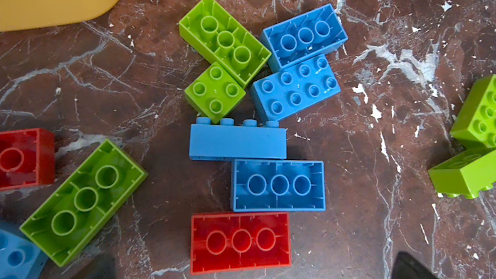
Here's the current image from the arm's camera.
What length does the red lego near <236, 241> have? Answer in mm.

Roughly 64mm at its longest.

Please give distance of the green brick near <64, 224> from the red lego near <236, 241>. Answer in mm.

That's roughly 104mm.

